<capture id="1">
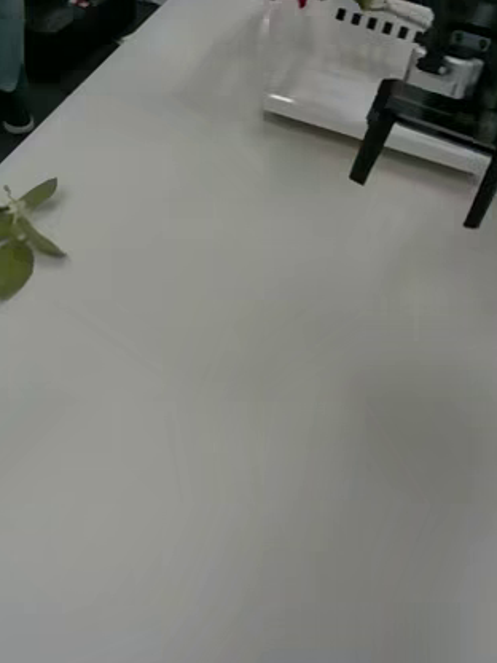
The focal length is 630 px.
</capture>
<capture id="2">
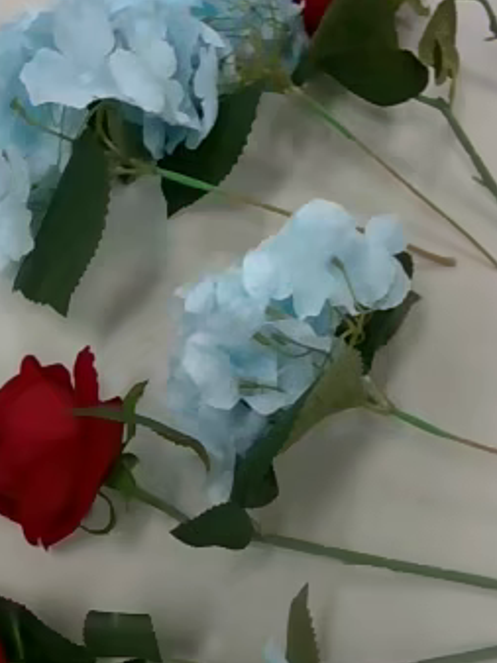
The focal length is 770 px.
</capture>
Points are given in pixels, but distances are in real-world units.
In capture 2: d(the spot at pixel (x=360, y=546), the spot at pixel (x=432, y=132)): 0.322 metres
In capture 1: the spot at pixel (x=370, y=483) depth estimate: 0.495 metres
